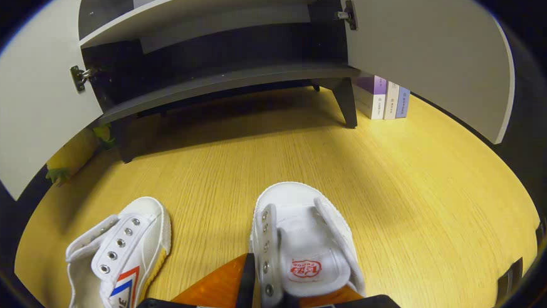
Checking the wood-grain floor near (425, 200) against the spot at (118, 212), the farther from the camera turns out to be the spot at (118, 212).
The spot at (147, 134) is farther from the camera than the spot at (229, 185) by 0.206 metres.
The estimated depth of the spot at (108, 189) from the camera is 0.296 metres.
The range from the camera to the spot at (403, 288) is 0.116 metres.
